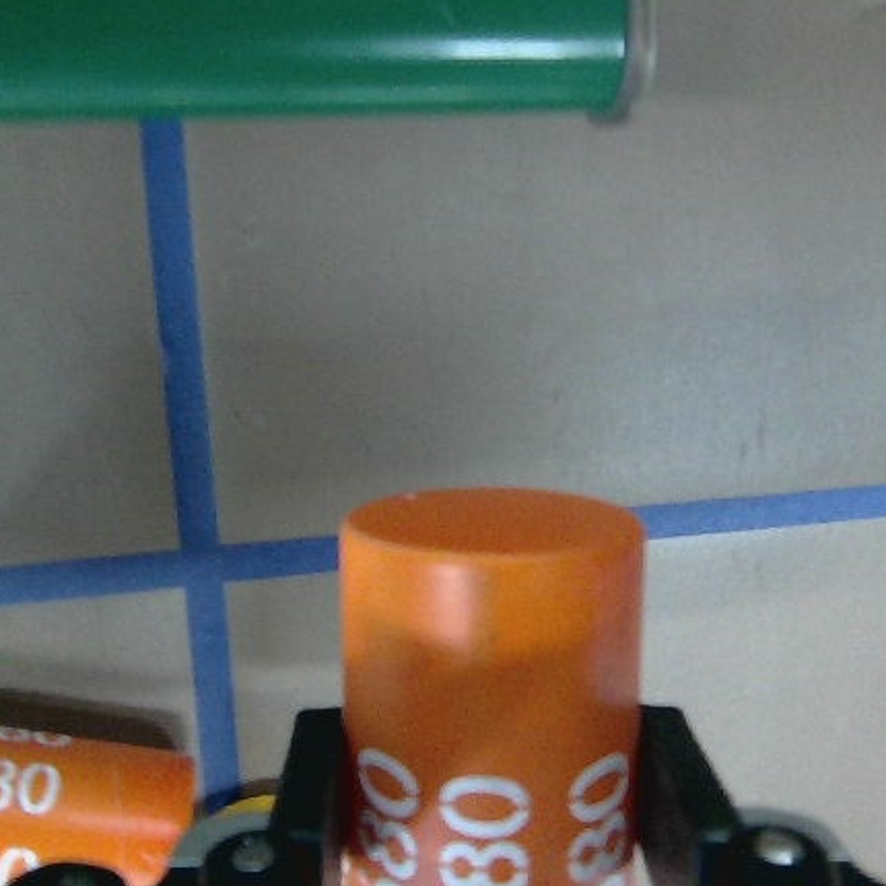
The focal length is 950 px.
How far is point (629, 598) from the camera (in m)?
0.136
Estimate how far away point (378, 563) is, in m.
0.132
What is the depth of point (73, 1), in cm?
17.7
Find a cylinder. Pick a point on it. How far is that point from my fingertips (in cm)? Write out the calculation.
Where the fingertips would meet: pixel (497, 753), depth ≈ 16.0 cm
Cylinder: pixel (489, 598), depth ≈ 12.5 cm
Forward = object depth - fingertip depth = 12.5 - 16.0 = -3.5 cm
Right of the fingertips ≈ -0.4 cm
Down from the fingertips ≈ -3.3 cm
Distance = sqrt(forward^2 + right^2 + down^2) = sqrt((-3.5)^2 + (-0.4)^2 + (-3.3)^2) = 4.8 cm
